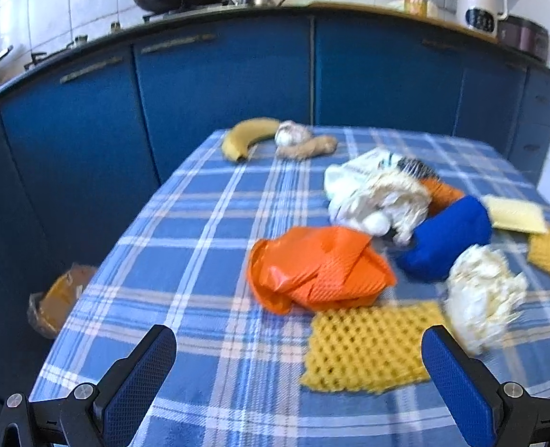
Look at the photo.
### ok so point column 388, row 77 and the checked bench at column 223, row 393, which one is further away from the camera in this shot
Point column 388, row 77.

### Q: distance between the checked bench at column 223, row 393 and the crumpled orange bag at column 318, row 272?
It comes to 9.3 centimetres.

### i need the depth for point column 465, row 34
Estimated at 56.9 centimetres.

### Distance of the crumpled orange bag at column 318, row 272 from the lens?
Estimated at 17.0 centimetres.

### Quick one: depth of point column 425, row 286?
20.0 centimetres from the camera.

